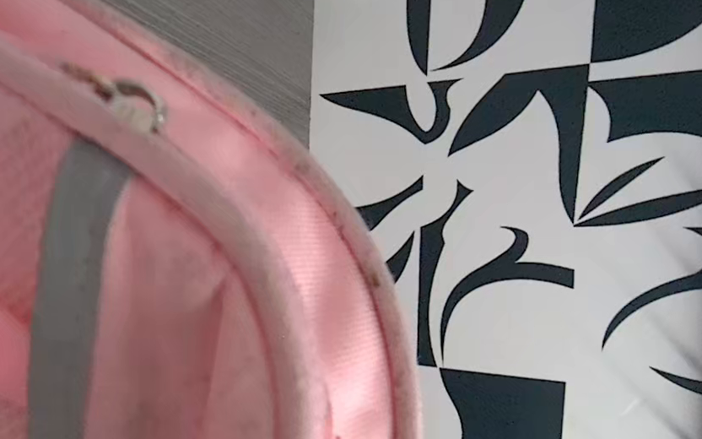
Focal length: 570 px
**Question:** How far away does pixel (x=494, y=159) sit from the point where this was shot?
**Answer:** 29.4 inches.

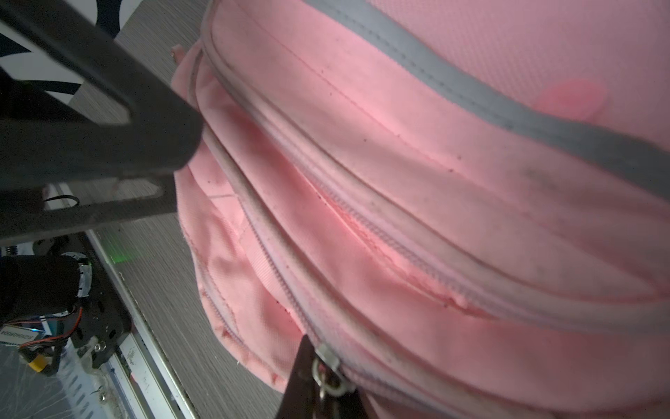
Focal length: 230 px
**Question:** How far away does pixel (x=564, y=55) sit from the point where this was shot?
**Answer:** 2.6 inches.

